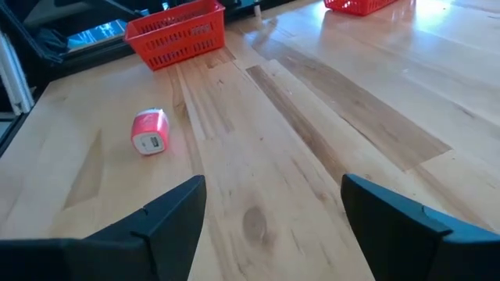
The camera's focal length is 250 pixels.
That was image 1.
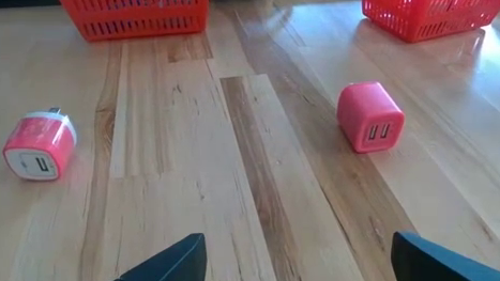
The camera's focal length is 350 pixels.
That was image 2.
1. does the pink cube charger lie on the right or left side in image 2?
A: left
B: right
B
